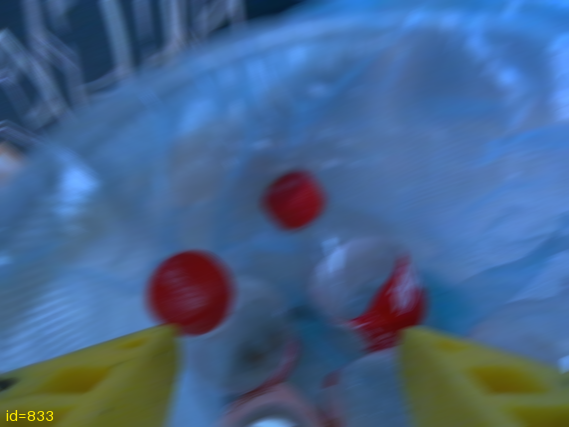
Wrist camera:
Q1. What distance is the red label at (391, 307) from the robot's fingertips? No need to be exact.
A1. 13 centimetres

